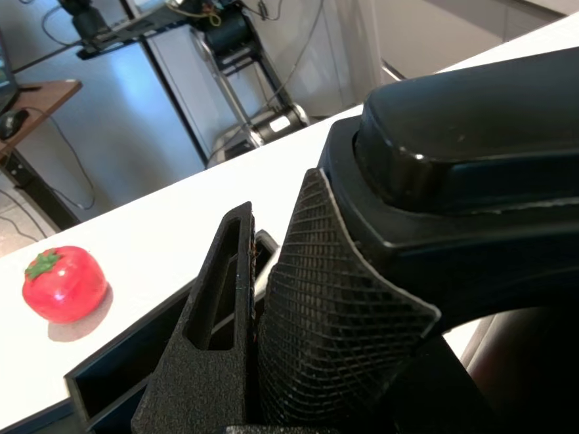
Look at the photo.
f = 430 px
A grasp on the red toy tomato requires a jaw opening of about 2.9 inches.
